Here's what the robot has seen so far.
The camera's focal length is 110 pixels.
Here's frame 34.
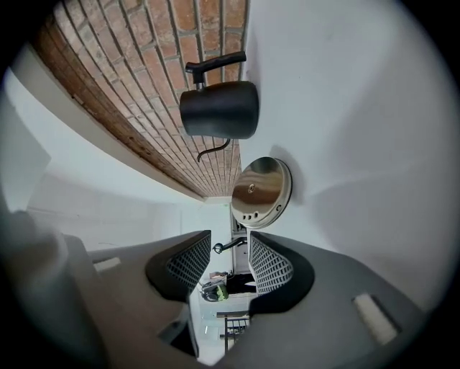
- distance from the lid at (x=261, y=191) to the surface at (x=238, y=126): 13.8 centimetres
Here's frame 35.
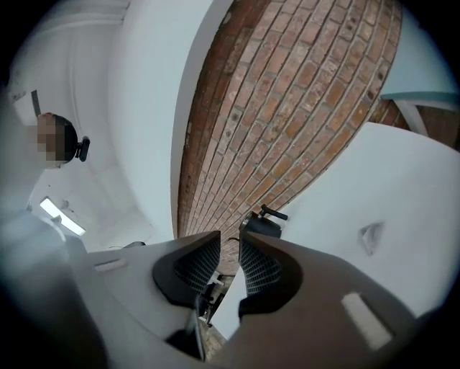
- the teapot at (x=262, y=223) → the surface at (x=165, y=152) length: 61.9 centimetres
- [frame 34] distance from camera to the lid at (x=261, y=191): 12.5 centimetres
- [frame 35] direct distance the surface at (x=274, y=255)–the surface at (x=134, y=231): 356.6 centimetres
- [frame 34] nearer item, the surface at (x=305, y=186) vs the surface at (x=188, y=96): the surface at (x=305, y=186)
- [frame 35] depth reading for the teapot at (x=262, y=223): 40.6 centimetres
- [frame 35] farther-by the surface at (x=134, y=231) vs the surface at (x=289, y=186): 172.7 centimetres
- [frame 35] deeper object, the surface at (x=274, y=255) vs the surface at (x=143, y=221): the surface at (x=143, y=221)
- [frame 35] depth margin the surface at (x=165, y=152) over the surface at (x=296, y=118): 23.6 centimetres
